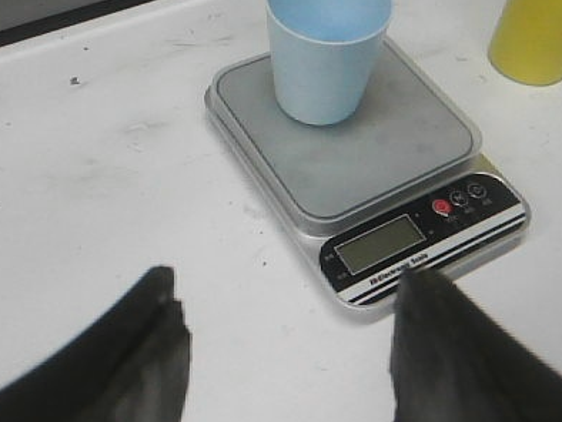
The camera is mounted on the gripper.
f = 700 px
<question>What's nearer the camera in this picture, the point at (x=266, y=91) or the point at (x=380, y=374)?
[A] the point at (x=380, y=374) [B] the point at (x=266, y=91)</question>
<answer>[A] the point at (x=380, y=374)</answer>
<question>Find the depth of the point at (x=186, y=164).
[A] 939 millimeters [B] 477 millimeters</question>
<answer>[B] 477 millimeters</answer>
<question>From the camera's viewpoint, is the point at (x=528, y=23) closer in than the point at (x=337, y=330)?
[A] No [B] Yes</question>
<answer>[A] No</answer>
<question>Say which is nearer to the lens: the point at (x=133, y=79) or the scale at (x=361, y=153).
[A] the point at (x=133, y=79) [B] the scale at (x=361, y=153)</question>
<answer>[B] the scale at (x=361, y=153)</answer>
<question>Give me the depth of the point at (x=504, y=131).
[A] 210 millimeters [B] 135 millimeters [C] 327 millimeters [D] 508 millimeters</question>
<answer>[D] 508 millimeters</answer>
